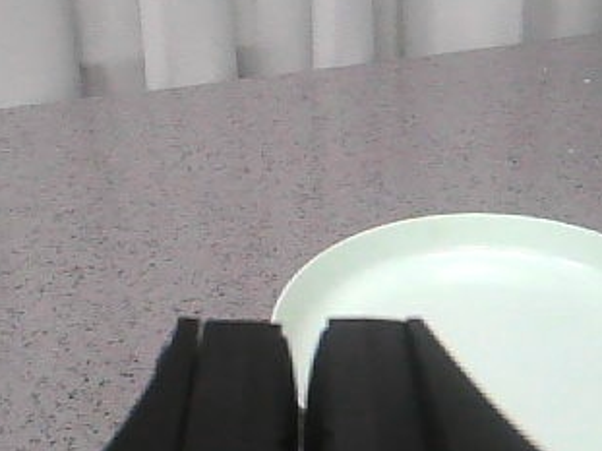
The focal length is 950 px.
Q1. Please tell me the depth of the spot at (194, 244) as seen from the camera.
(A) 26.5 centimeters
(B) 50.8 centimeters
(C) 13.8 centimeters
A1. (B) 50.8 centimeters

Q2. How far away does the spot at (517, 360) sit from the point where this was shot?
(A) 40.2 centimeters
(B) 15.0 centimeters
(C) 9.1 centimeters
(D) 24.5 centimeters
A2. (A) 40.2 centimeters

Q3. So is the spot at (548, 126) further from the camera than 100 centimeters, would you say?
(A) No
(B) Yes
A3. (A) No

